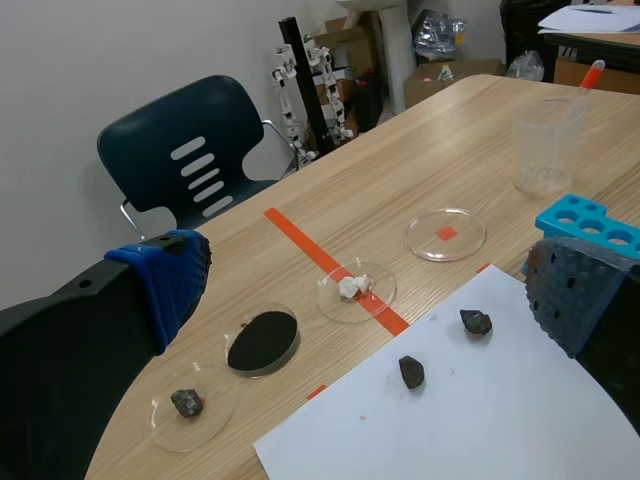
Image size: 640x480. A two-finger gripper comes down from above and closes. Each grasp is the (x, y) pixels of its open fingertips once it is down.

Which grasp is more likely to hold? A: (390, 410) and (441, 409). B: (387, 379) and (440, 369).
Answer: B

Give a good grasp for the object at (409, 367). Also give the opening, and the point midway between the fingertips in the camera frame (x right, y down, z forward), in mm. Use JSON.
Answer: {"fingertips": [[390, 377], [436, 372]], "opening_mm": 40, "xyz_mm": [80, 114, 348]}

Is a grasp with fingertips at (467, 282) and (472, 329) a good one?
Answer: No

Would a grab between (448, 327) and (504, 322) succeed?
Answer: Yes

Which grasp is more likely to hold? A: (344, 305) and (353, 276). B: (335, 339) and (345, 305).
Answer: A

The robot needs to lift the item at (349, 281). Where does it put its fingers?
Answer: [[351, 310], [353, 272]]

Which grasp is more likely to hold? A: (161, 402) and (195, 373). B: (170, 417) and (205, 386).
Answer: B

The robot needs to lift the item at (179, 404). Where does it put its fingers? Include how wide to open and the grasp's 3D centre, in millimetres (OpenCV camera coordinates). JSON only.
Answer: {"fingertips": [[174, 425], [209, 389]], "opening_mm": 44, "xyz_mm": [-129, 157, 383]}

